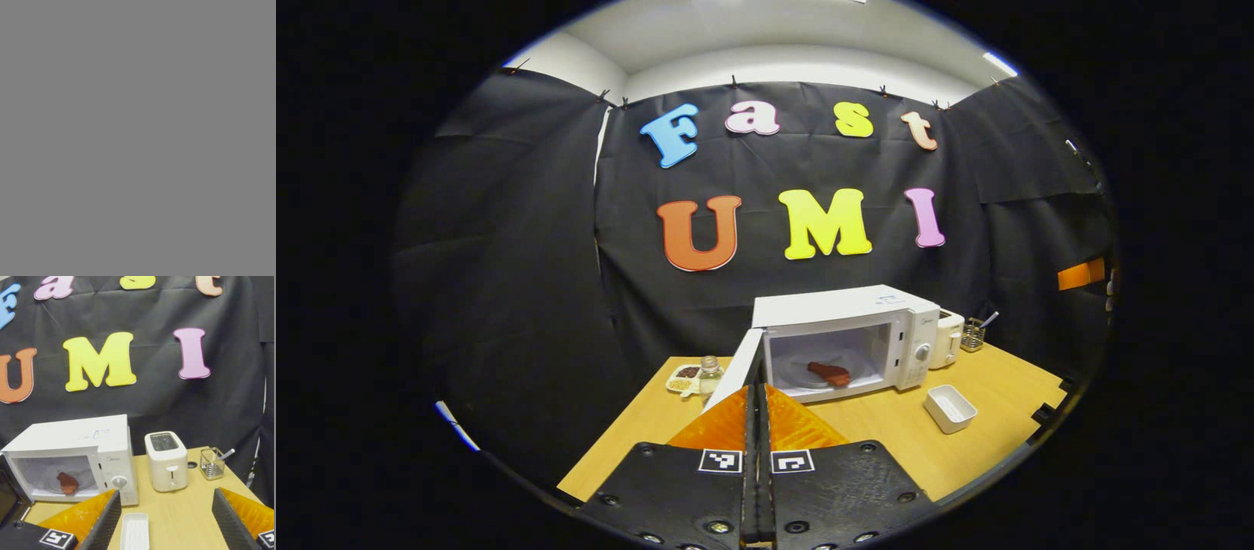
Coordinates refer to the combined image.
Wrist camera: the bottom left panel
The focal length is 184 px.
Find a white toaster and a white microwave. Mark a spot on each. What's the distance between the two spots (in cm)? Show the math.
White toaster: pixel (166, 460), depth ≈ 57.1 cm
White microwave: pixel (87, 439), depth ≈ 50.2 cm
Gap in the image plane ≈ 24.1 cm
Depth gap = 57.1 - 50.2 = 6.9 cm
Straight-line distance = sqrt(gap in the image plane^2 + depth gap^2) = sqrt(24.1^2 + 6.9^2) = 25.1 cm
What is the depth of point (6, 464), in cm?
40.6
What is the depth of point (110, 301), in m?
0.732
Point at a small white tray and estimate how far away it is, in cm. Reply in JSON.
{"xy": [135, 533], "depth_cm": 40.6}
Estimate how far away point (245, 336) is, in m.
0.867
